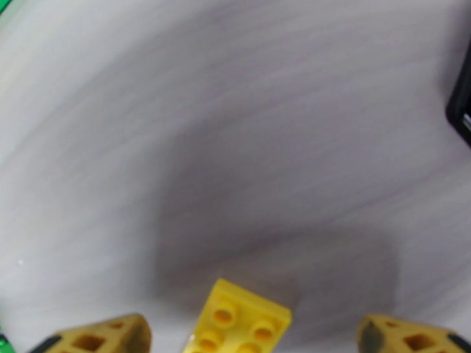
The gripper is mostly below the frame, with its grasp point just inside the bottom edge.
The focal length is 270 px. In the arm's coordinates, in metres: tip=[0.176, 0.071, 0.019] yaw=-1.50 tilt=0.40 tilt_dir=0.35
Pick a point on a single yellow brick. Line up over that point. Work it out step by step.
Single yellow brick: pixel (230, 342)
Going straight down, the gripper lands at: (263, 333)
Offset right in the image ≈ -0.014 m
Offset up in the image ≈ -0.007 m
Image right, in the arm's axes = (cos(yaw), sin(yaw)) = (cos(-1.50), sin(-1.50)) = (0.071, -0.997)
Image up, in the arm's axes = (-sin(yaw), cos(yaw)) = (0.997, 0.071)
Move = offset right × image right + offset up × image up = -0.014 × (0.071, -0.997) + (-0.007) × (0.997, 0.071) = (-0.008, 0.013) m
Target = tip + move = (0.176, 0.071) + (-0.008, 0.013) = (0.168, 0.084) m
Length of the move = √((-0.008)² + 0.013²) = 0.015 m
Lined up before moving (within 0.02 m)? 0.015 < 0.02, so yes
